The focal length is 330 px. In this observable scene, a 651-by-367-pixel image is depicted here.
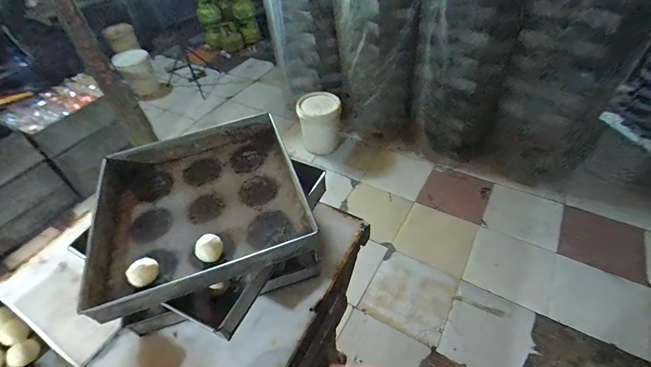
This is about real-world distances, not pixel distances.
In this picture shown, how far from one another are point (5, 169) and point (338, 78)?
208.2 cm

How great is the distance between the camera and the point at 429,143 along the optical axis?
228.0 centimetres

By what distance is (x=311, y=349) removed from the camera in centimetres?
68.1

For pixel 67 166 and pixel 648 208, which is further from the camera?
pixel 67 166

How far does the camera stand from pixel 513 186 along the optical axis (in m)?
2.061

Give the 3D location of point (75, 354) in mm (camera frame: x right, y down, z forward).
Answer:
(-532, 362, 696)

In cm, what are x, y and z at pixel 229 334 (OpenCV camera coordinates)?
(-17.2, 27.1, 58.6)

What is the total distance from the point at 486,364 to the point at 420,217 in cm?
81.9

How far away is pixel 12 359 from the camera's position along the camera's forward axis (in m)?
0.643

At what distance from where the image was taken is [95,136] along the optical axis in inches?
84.87

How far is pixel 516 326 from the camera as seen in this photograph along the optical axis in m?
1.509

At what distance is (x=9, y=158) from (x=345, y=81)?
208.7cm

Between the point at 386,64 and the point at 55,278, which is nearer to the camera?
the point at 55,278

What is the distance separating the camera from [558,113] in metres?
1.609

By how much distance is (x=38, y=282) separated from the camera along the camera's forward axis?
0.775 meters

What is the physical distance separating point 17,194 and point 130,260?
6.211 feet

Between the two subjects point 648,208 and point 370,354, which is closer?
point 370,354

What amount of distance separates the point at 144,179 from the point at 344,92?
6.110 ft

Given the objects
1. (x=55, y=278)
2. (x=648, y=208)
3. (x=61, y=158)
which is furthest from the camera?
(x=61, y=158)

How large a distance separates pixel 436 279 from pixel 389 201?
57.6 cm

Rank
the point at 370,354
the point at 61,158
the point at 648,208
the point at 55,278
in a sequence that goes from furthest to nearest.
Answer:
the point at 61,158, the point at 648,208, the point at 370,354, the point at 55,278

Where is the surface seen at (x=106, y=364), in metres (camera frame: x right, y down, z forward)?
(-0.432, 0.356, 0.645)

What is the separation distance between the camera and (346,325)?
152.7 cm
